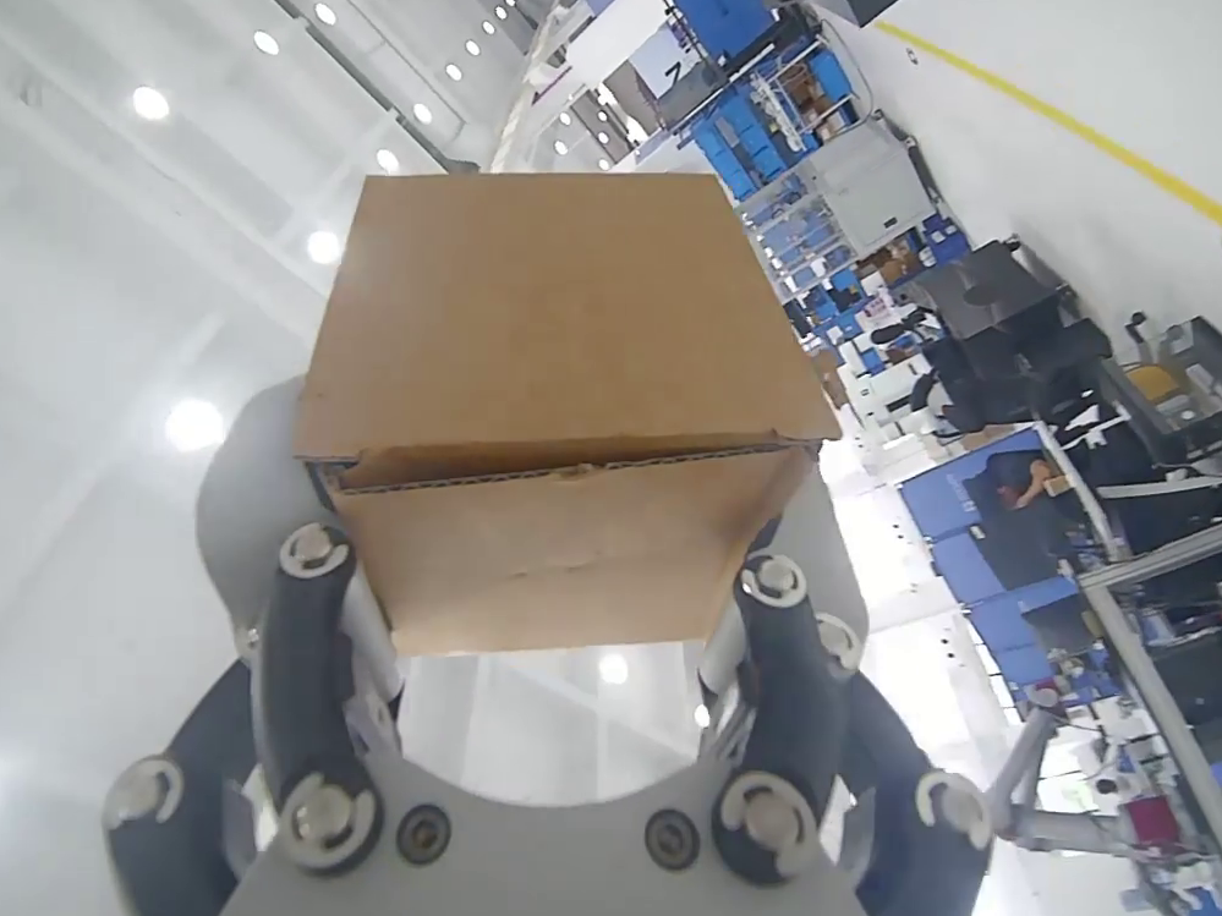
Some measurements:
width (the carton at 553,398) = 8.2 centimetres
